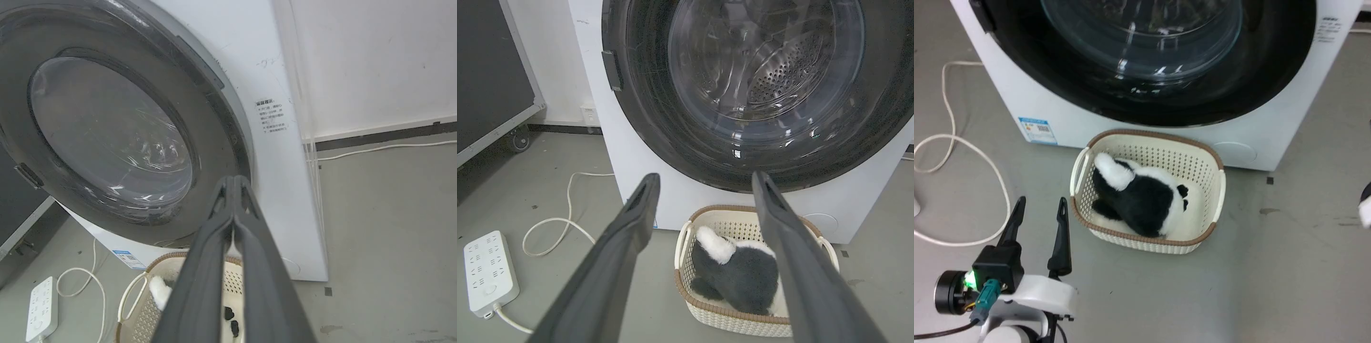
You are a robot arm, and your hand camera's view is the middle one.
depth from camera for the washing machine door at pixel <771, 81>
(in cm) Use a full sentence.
From the viewpoint of this photo, the washing machine door at pixel <771, 81> is 41.0 cm away.
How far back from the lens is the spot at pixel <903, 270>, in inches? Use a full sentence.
The spot at pixel <903, 270> sits 21.0 in from the camera.
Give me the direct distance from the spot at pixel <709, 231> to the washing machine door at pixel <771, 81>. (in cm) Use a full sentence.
The spot at pixel <709, 231> and the washing machine door at pixel <771, 81> sit about 33.1 cm from each other.
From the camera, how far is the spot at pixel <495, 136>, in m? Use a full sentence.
The spot at pixel <495, 136> sits 0.928 m from the camera.
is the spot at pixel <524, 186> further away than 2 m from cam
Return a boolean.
False
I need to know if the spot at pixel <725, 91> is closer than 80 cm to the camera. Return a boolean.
True
